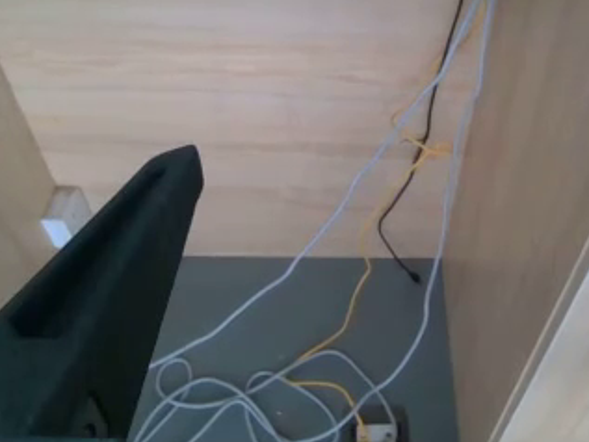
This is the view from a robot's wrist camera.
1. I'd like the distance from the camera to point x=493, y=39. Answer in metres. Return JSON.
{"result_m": 0.81}
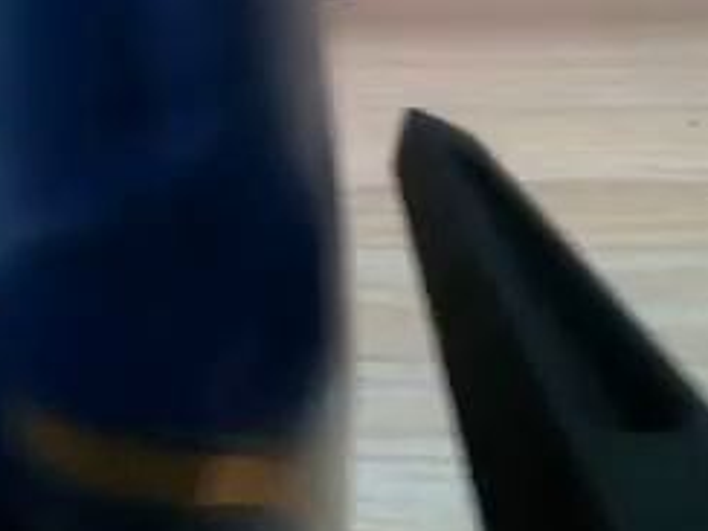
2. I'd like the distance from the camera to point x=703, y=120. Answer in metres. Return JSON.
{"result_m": 0.31}
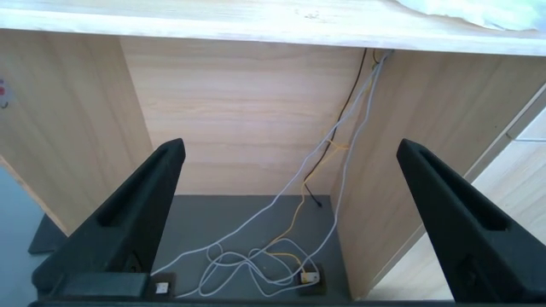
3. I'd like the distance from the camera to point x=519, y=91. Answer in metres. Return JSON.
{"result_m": 0.42}
